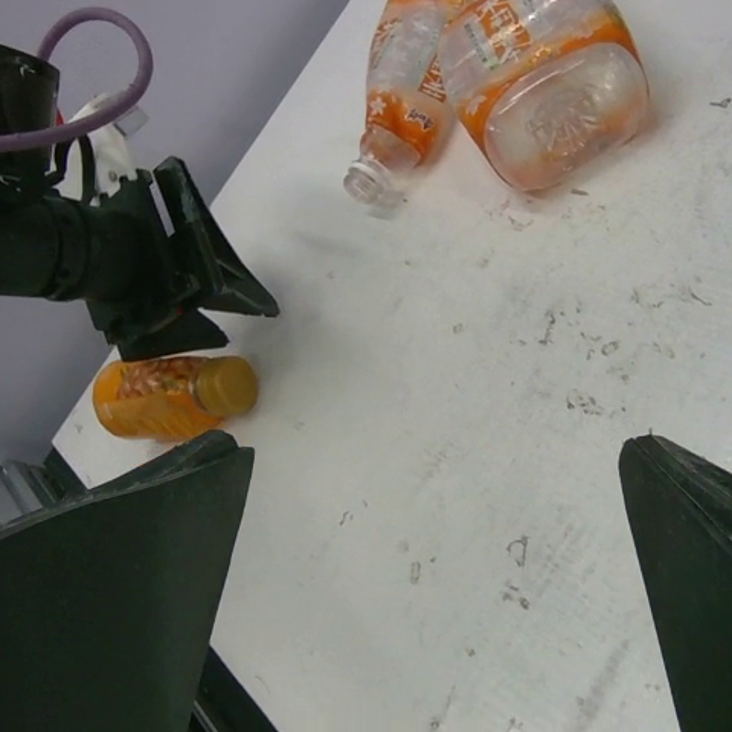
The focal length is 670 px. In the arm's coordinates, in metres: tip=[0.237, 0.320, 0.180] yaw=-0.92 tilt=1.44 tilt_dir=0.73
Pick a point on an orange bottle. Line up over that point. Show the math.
Orange bottle: at (409, 113)
Going straight down, the gripper lands at: (658, 594)
Offset right in the image: about -0.109 m
Offset up in the image: about 0.333 m
Image right, in the arm's axes = (cos(yaw), sin(yaw)) = (cos(-0.92), sin(-0.92)) = (0.606, -0.796)
Image up, in the arm's axes = (-sin(yaw), cos(yaw)) = (0.796, 0.606)
Move = offset right * image right + offset up * image up = -0.109 * (0.606, -0.796) + 0.333 * (0.796, 0.606) = (0.199, 0.289) m
Goal = tip + move = (0.237, 0.320) + (0.199, 0.289) = (0.436, 0.609) m
Distance to move = sqrt(0.199^2 + 0.289^2) = 0.351 m
Lined up already (within 0.02 m)? 0.351 >= 0.02, so no
